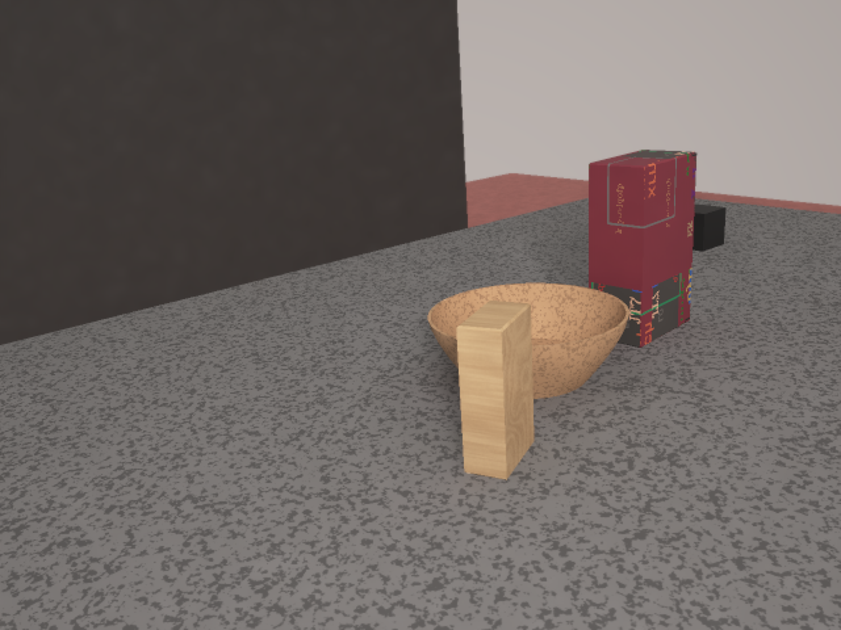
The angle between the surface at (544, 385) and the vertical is 35 degrees.
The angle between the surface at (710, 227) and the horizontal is 90 degrees.
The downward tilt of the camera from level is 18 degrees.
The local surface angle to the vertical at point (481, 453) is 0 degrees.
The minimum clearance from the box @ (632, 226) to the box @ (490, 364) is 4.5 in.
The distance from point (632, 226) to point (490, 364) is 5.8 in.
